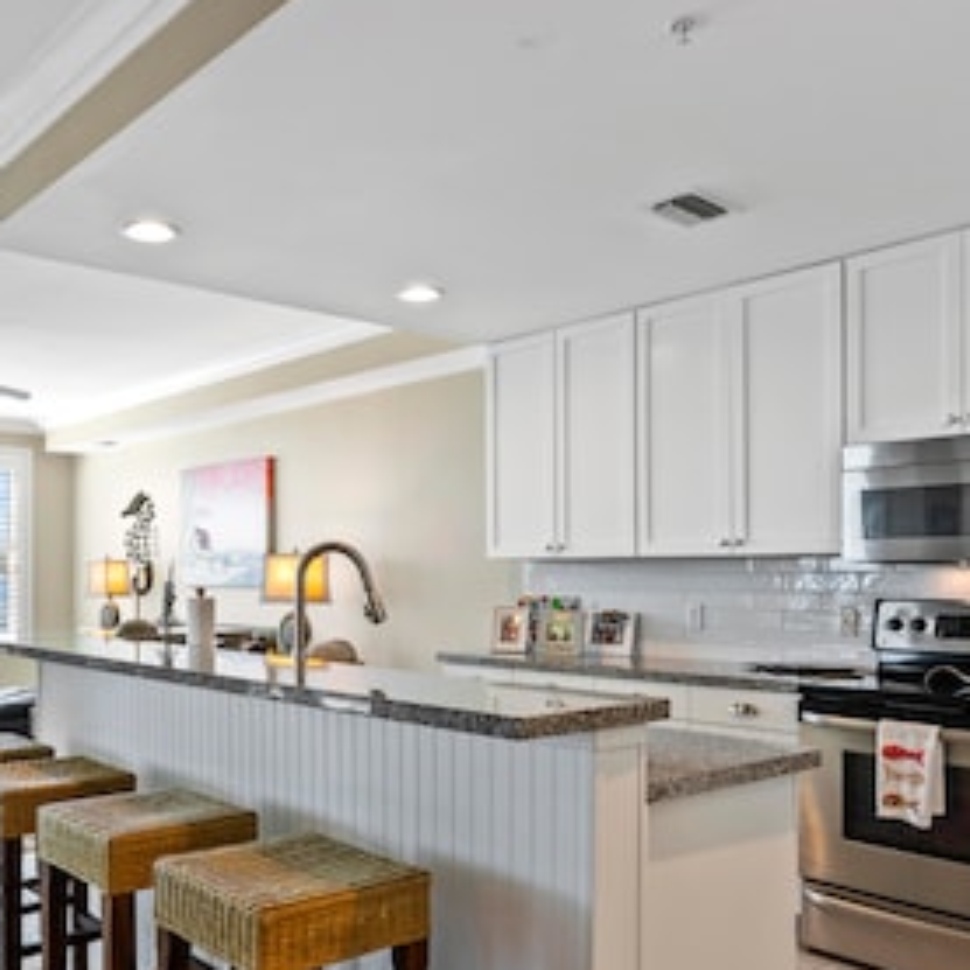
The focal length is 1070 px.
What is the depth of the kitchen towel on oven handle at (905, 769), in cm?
306.8
